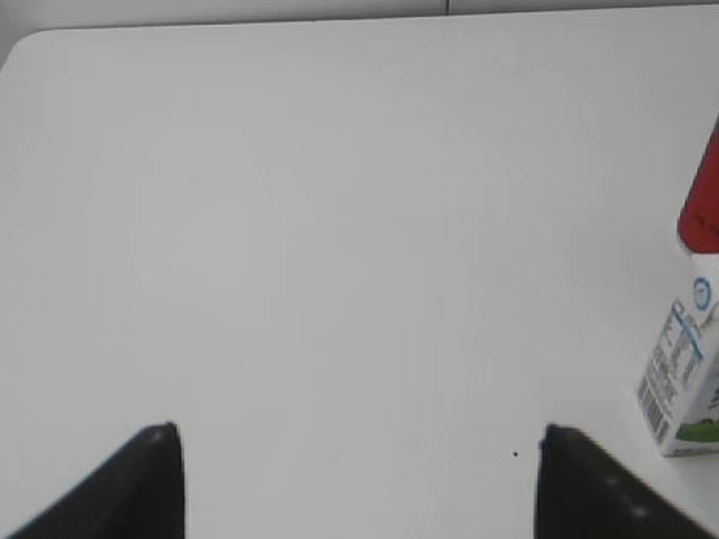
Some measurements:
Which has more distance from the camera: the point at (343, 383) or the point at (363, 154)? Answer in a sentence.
It's the point at (363, 154).
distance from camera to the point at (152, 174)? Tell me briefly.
510mm, roughly.
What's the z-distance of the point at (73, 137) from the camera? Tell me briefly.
541mm, roughly.
